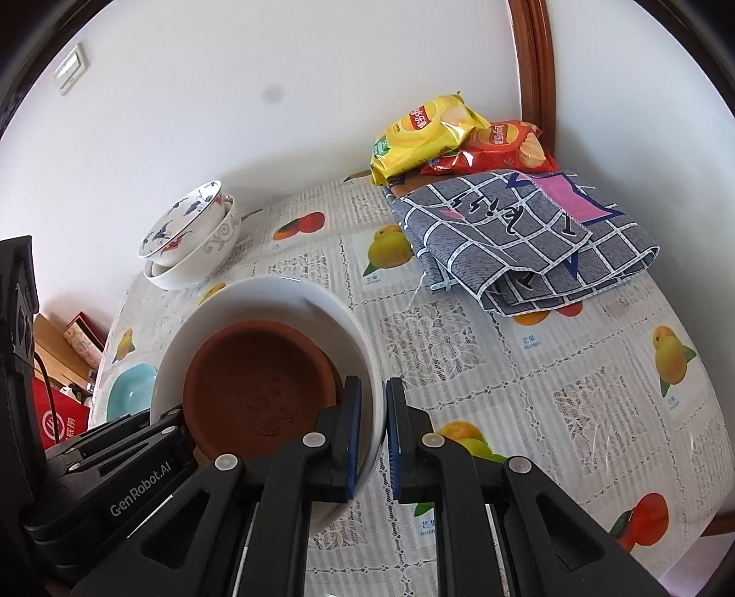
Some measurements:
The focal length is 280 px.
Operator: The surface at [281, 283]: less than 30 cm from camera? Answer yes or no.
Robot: Yes
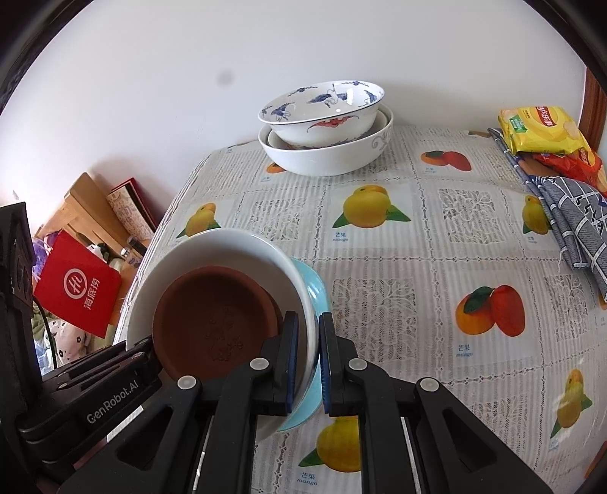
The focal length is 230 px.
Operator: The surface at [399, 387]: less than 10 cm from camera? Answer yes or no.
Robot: Yes
